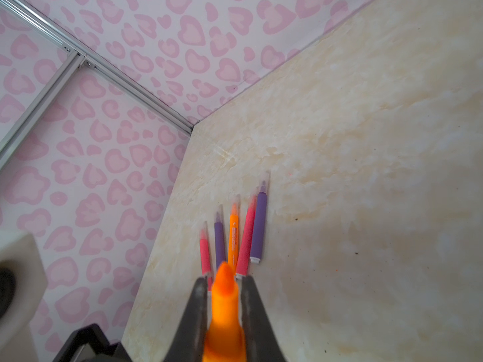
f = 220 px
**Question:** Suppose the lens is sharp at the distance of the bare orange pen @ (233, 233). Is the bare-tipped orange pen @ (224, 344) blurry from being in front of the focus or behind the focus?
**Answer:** in front of the focus

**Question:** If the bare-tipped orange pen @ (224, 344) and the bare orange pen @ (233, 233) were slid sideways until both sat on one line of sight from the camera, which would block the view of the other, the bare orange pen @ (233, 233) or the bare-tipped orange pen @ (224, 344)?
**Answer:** the bare-tipped orange pen

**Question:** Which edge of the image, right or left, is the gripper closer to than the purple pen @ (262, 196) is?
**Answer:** left

